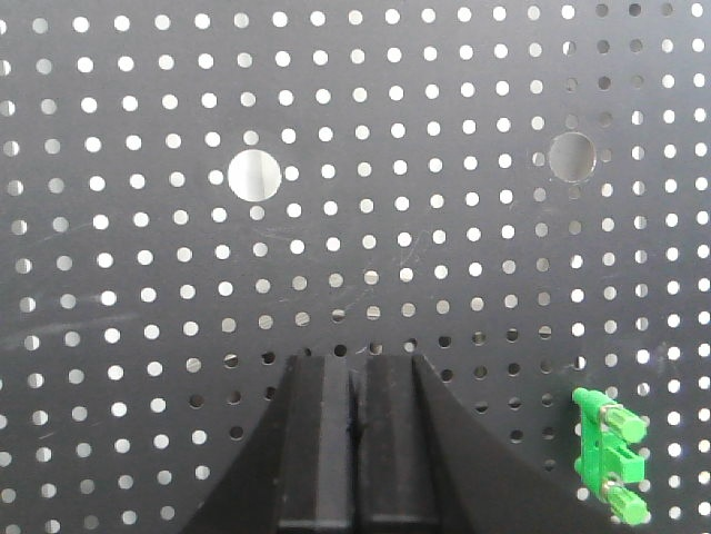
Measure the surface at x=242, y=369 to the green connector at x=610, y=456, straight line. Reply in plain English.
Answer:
The real-world distance between the surface at x=242, y=369 and the green connector at x=610, y=456 is approximately 5.8 in.
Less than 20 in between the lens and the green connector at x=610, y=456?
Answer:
Yes.
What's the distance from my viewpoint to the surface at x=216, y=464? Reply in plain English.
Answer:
The estimated depth of the surface at x=216, y=464 from the camera is 9.1 in.
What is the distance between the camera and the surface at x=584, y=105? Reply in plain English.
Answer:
The estimated depth of the surface at x=584, y=105 from the camera is 9.3 in.
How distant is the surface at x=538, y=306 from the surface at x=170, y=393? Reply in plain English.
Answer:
The surface at x=170, y=393 and the surface at x=538, y=306 sit about 6.3 in from each other.
